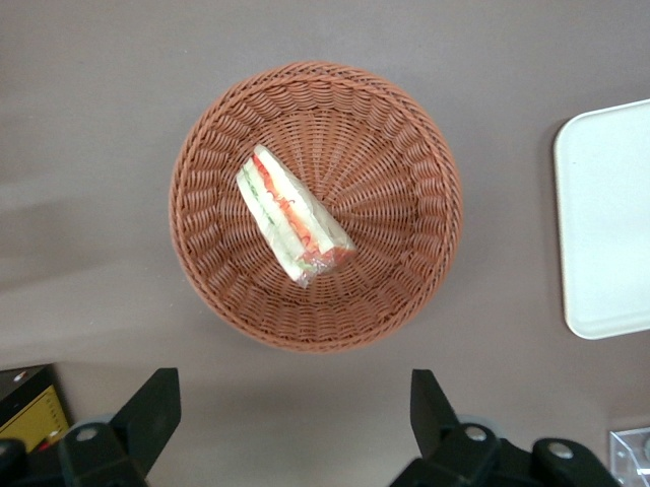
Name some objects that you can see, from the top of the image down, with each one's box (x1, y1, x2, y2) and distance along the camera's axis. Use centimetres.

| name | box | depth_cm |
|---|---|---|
| brown wicker basket | [170, 62, 462, 353] | 41.4 |
| white plastic tray | [555, 99, 650, 339] | 43.0 |
| wrapped sandwich | [237, 145, 356, 287] | 33.1 |
| black and yellow box | [0, 364, 69, 453] | 45.8 |

